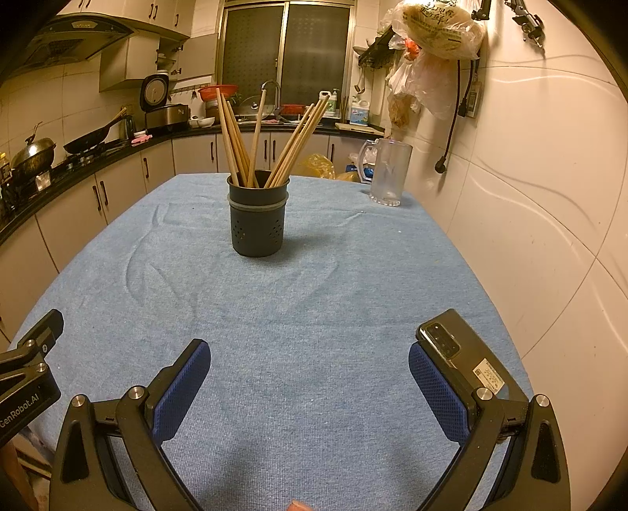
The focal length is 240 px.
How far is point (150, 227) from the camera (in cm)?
36.7
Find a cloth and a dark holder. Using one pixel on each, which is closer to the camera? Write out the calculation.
Cloth: pixel (310, 407), depth ≈ 17.1 cm
Dark holder: pixel (258, 210), depth ≈ 27.6 cm
Compare the depths: 17.1 < 27.6
Closer to the camera: cloth
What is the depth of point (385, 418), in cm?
16.4
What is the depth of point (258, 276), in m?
0.293
